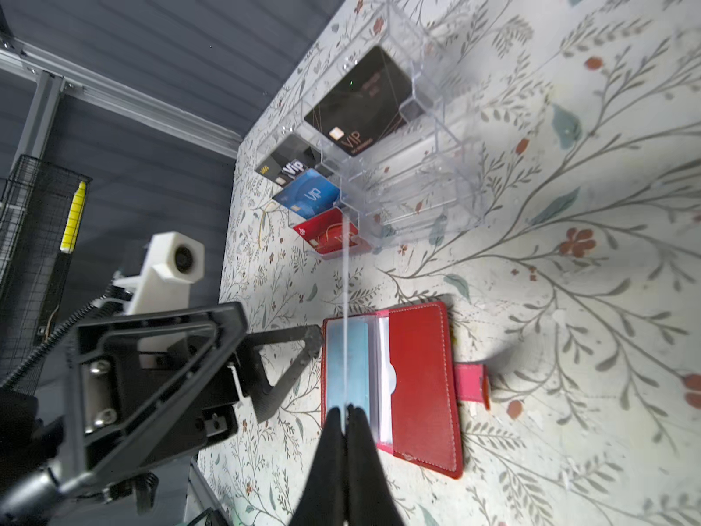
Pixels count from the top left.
1. Do you have the light-blue credit card in sight? Reply YES or NO.
YES
